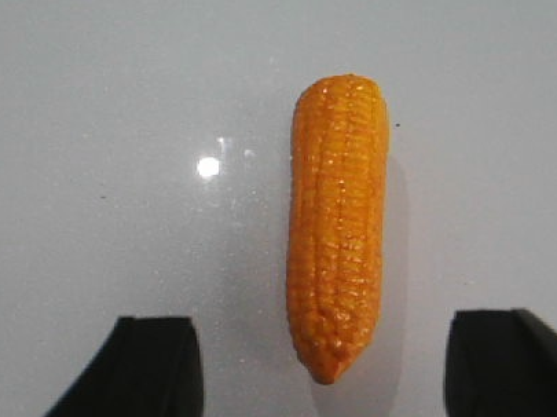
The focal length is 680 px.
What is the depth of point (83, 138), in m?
0.35
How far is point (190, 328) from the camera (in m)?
0.11
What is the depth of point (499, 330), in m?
0.10
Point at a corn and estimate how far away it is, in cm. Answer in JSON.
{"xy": [341, 117], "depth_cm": 29.1}
